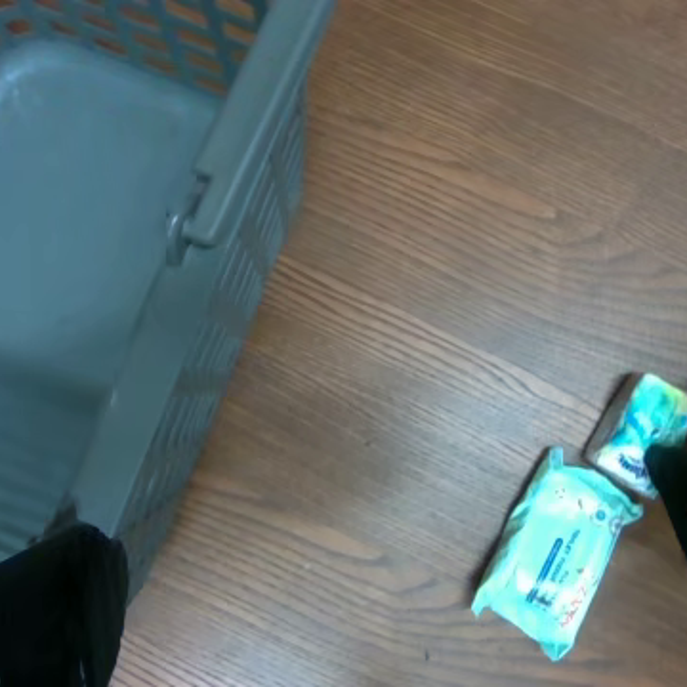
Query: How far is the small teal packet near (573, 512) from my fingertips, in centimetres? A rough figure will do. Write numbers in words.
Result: Thirty-six centimetres
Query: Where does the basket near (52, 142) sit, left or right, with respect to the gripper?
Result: Left
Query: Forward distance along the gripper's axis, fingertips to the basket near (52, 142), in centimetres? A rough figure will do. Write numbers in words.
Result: Thirty-seven centimetres
